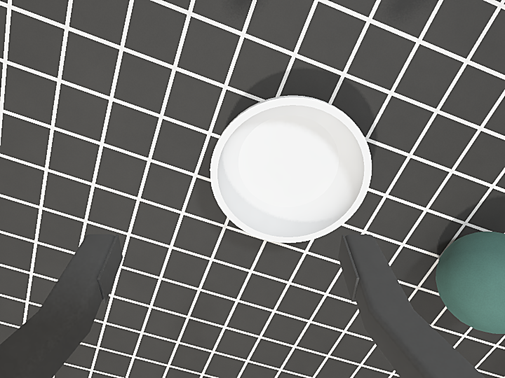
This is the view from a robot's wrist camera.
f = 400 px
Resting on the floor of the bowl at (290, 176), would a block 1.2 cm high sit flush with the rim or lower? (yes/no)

Yes.

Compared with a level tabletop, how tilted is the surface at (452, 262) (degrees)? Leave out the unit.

89

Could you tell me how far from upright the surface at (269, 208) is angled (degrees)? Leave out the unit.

55

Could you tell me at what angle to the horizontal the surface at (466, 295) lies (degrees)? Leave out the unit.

52

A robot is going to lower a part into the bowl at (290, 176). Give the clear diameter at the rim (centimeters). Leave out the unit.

8.9

